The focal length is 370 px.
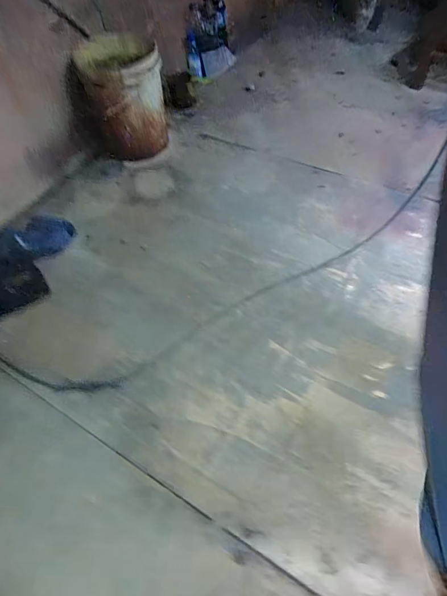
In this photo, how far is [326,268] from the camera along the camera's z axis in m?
1.149

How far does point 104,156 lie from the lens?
57.75 inches

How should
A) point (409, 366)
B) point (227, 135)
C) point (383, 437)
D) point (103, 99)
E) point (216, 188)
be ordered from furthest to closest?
point (227, 135)
point (216, 188)
point (103, 99)
point (409, 366)
point (383, 437)

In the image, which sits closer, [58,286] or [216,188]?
[58,286]

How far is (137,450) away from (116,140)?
1148 millimetres

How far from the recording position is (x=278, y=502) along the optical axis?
77.4cm

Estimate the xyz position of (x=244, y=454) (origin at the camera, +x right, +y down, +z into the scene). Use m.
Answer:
(0.048, 0.356, 0.836)

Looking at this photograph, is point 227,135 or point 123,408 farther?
point 227,135

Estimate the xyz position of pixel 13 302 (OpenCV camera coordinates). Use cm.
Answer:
(-64.1, 1.5, 112.1)

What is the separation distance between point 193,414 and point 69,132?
1106 millimetres

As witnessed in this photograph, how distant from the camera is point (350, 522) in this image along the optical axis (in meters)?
0.747

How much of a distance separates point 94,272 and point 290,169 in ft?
2.845

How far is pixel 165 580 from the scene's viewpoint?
2.301ft

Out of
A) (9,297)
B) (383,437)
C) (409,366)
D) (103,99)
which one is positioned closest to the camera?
(383,437)

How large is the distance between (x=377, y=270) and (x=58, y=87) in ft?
3.848

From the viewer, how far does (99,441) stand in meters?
0.862

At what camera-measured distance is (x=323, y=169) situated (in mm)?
1480

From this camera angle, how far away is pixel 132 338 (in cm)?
102.9

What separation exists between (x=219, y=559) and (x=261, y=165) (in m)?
1.323

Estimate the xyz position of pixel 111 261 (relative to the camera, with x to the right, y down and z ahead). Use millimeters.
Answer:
(-360, -118, 1179)

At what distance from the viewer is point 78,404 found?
3.035ft

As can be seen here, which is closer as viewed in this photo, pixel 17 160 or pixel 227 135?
pixel 17 160

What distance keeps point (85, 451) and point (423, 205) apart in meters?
1.272
